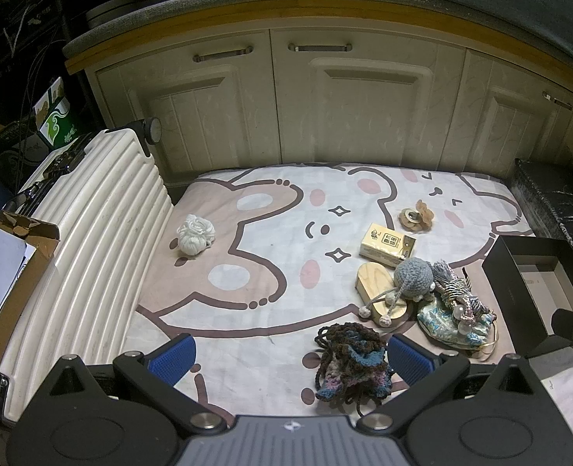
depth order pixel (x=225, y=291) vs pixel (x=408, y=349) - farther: pixel (x=225, y=291)
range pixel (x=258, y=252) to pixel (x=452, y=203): 38.4cm
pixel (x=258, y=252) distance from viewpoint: 44.4cm
